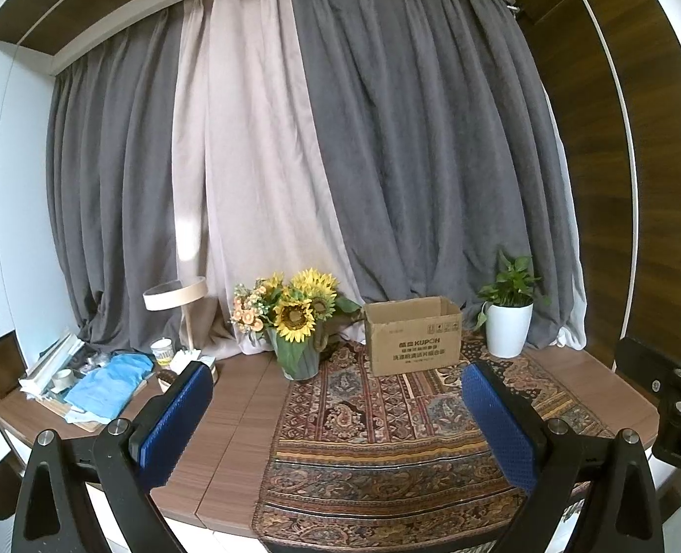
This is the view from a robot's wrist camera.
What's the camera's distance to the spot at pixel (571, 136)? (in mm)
598 mm.
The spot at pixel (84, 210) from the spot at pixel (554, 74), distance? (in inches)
61.7 in.
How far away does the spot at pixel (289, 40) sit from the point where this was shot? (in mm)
689 mm.
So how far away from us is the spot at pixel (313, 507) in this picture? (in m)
0.358 m.
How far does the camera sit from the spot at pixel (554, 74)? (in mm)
567 mm.
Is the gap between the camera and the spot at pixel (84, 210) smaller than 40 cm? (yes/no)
No.
